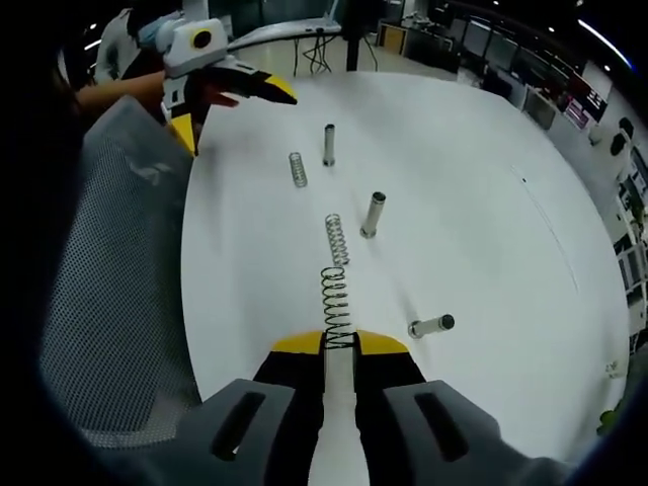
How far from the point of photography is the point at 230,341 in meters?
0.164

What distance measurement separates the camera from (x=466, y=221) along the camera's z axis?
235 mm

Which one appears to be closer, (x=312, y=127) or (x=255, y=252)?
(x=255, y=252)

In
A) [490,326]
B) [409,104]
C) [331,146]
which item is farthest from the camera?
[409,104]

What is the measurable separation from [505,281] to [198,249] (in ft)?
1.196

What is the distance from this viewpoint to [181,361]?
15.9 centimetres

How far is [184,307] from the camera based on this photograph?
0.177m

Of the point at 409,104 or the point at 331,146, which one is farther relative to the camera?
the point at 409,104

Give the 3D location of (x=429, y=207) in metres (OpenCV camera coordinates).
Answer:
(0.121, -0.041, 0.243)

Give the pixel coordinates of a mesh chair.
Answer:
(123,254)

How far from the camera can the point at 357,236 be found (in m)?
0.220

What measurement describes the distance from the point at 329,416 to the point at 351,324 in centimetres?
8.8

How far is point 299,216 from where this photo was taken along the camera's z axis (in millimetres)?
231

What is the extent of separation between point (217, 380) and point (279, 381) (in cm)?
14.4

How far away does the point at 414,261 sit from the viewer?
0.207 metres

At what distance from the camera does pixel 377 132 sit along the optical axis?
317 mm

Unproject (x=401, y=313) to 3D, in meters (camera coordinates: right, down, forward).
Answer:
(0.064, 0.067, 0.181)

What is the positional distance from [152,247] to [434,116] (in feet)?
1.810
